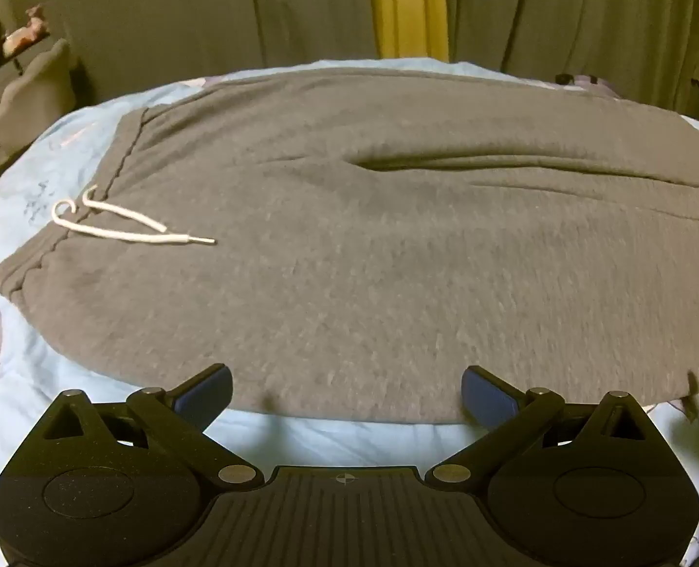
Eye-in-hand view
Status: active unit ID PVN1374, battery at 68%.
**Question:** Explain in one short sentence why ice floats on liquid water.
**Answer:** Ice floats because it is less dense than liquid water.

**Question:** Which of the two, the point at (487, 94) or the white drawstring at pixel (124, 236), is further from the camera?
**Answer:** The point at (487, 94).

**Question:** Tell me how far it is between the point at (432, 185) and the white drawstring at pixel (124, 236). Roughly is fine.
**Answer:** 258mm.

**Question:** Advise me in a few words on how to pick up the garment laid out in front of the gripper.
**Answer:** Pinch the waistband and lift gently.

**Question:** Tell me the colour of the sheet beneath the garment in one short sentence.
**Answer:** The sheet is light blue.

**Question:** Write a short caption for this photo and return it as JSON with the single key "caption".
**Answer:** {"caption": "A robot gripper facing a garment with a drawstring laid flat on a bed"}

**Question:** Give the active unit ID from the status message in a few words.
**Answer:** PVN1374

